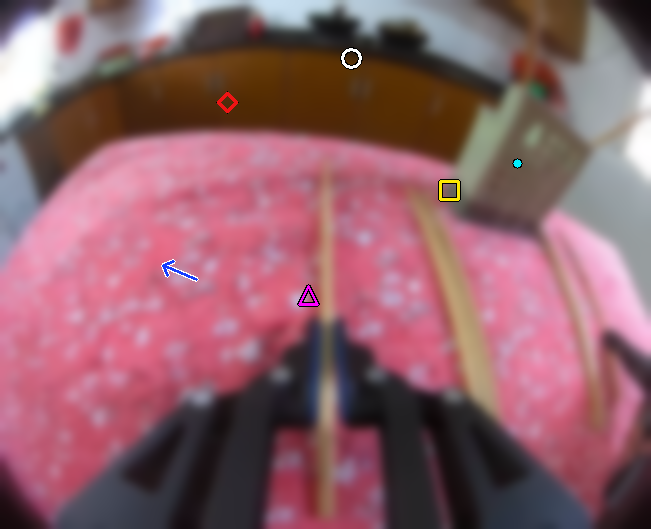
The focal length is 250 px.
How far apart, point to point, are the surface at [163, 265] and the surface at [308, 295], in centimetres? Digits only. 9.7
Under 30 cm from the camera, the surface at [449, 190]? Yes
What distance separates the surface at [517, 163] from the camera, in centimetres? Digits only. 15.5
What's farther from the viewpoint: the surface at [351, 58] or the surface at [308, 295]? surface at [351, 58]
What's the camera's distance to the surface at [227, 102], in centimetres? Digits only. 106.1
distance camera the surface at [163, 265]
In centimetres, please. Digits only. 13.8
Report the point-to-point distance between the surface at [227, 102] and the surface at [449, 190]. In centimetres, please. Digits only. 132.2
